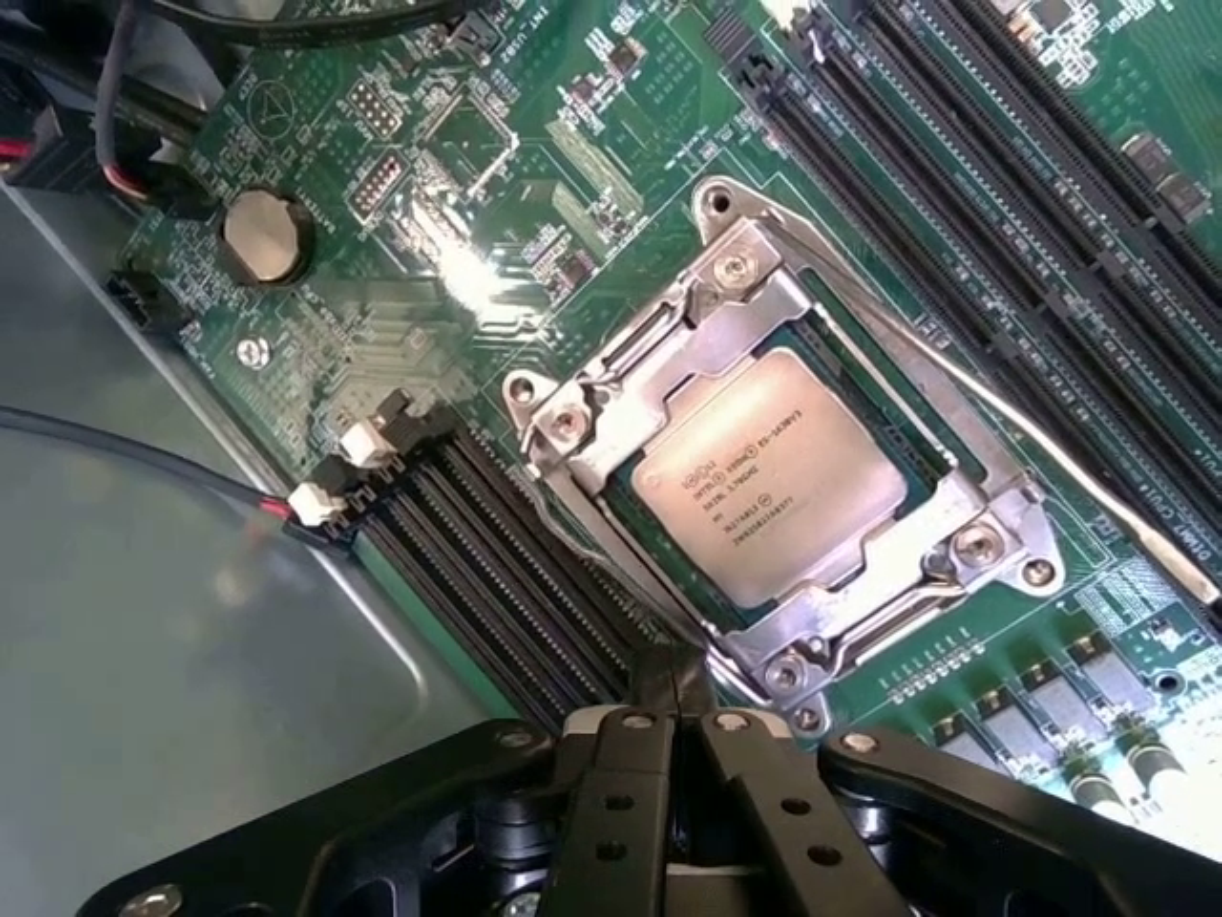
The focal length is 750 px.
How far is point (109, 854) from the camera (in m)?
0.116
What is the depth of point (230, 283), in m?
0.179
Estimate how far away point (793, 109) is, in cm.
13.5
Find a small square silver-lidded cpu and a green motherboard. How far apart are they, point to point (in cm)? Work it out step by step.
Small square silver-lidded cpu: at (770, 482), depth ≈ 14.6 cm
Green motherboard: at (566, 123), depth ≈ 14.9 cm
Offset across the image ≈ 8.2 cm
Depth offset = 14.9 - 14.6 = 0.3 cm
Total distance = sqrt(offset across the image^2 + depth offset^2) = sqrt(8.2^2 + 0.3^2) = 8.2 cm
